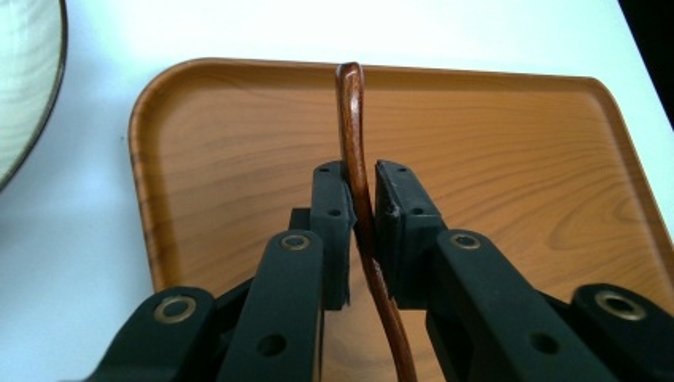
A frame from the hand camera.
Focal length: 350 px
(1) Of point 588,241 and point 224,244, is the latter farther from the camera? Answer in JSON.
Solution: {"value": false}
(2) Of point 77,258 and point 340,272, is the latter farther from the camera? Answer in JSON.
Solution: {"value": false}
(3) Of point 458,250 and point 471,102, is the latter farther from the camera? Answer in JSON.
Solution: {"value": true}
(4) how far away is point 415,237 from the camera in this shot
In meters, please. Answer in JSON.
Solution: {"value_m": 0.080}
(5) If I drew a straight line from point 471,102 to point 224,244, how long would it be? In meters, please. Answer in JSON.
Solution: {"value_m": 0.173}
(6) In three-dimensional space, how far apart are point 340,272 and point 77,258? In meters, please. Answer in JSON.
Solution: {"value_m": 0.084}
